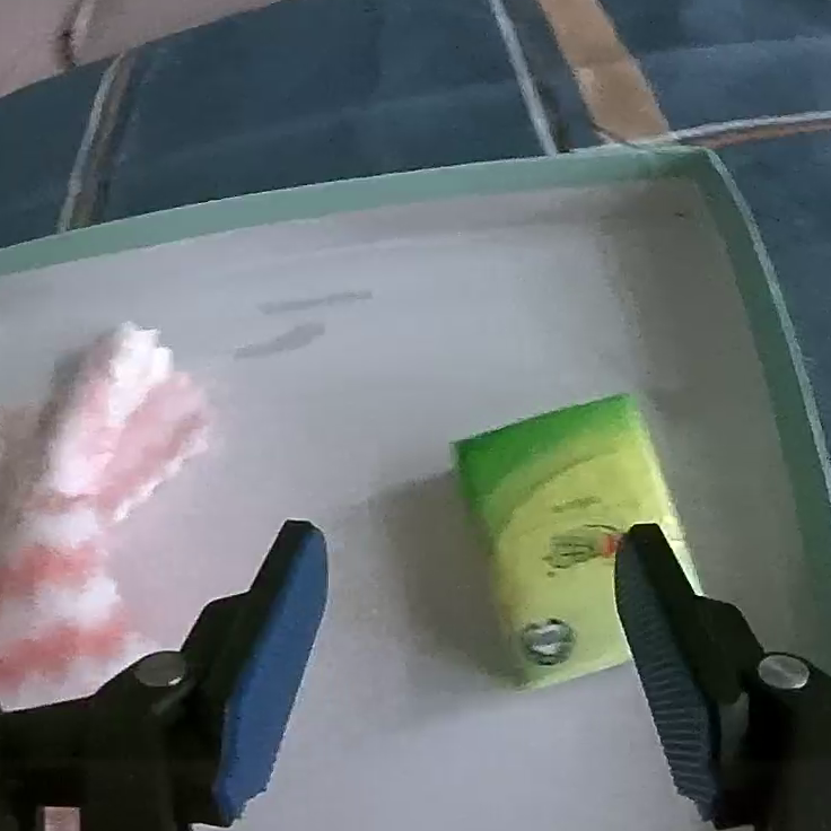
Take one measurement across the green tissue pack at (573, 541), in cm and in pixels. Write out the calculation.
Actual size ≈ 4.5 cm
Edges: (490, 567), (675, 510)
Apparent size = √((675 - 490)² + (567 - 510)²) = 194 px
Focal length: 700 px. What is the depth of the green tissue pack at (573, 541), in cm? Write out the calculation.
Depth = focal length · actual size / apparent size = 700 · 4.5 / 194 = 16.2 cm
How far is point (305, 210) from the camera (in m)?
0.22
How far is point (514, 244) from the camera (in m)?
0.22
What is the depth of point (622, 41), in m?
0.27
